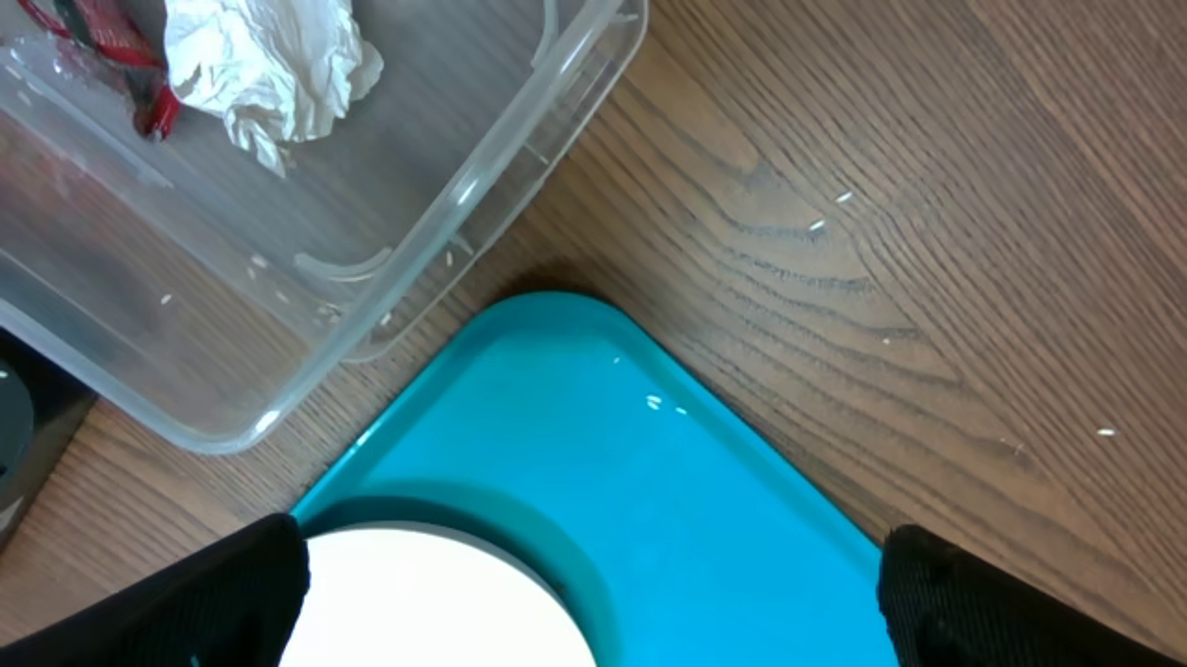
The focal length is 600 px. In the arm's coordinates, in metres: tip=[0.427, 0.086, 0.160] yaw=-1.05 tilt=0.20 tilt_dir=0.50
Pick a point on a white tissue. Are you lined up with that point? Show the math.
White tissue: pixel (273, 63)
Spot straight below the gripper: (594, 319)
Error right in the image ≈ -0.101 m
Error up in the image ≈ 0.091 m
Image right, in the arm's axes = (cos(yaw), sin(yaw)) = (cos(-1.05), sin(-1.05)) = (0.498, -0.867)
Image up, in the arm's axes = (-sin(yaw), cos(yaw)) = (0.867, 0.498)
Move = error right · image right + error up · image up = -0.101 · (0.498, -0.867) + 0.091 · (0.867, 0.498) = (0.029, 0.133) m
New position = tip + move = (0.427, 0.086) + (0.029, 0.133) = (0.456, 0.219) m
Length of the move = √(0.029² + 0.133²) = 0.136 m
Lined up (within 0.02 m)? 0.136 ≥ 0.02, so no
